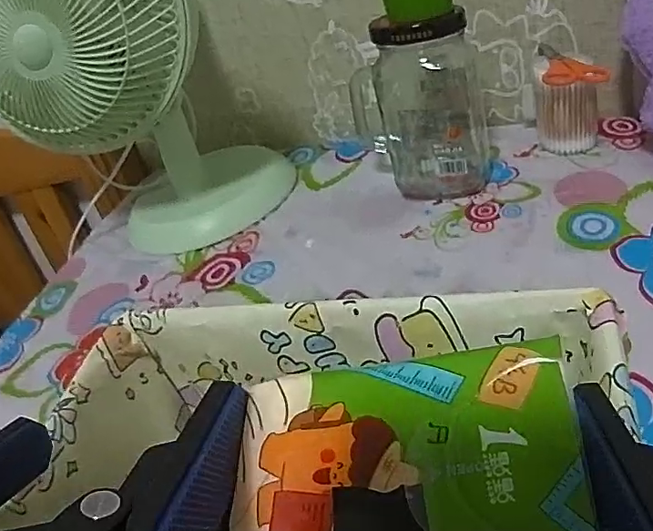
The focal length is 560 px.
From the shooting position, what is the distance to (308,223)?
456mm

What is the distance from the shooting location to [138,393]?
0.742 ft

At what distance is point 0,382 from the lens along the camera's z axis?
389 mm

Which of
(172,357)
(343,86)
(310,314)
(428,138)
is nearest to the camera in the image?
(310,314)

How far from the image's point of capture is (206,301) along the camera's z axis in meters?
0.40

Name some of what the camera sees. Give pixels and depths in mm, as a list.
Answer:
- green pack [434,471]: 96 mm

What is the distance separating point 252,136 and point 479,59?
10.14 inches

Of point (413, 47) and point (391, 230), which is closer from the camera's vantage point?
point (413, 47)

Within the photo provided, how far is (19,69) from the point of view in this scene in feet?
1.13

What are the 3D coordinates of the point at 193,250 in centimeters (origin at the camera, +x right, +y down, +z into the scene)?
(-11.4, -1.3, 47.0)

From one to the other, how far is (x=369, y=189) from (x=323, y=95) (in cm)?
14.2

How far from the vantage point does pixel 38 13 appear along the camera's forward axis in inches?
12.49

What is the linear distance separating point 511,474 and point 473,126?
34.4 cm

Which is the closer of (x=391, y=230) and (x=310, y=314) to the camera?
(x=310, y=314)

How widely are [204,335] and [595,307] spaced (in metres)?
0.14

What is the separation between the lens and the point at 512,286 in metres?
0.33

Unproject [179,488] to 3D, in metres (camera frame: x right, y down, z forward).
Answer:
(-0.024, 0.035, 0.083)

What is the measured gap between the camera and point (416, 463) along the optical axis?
98mm
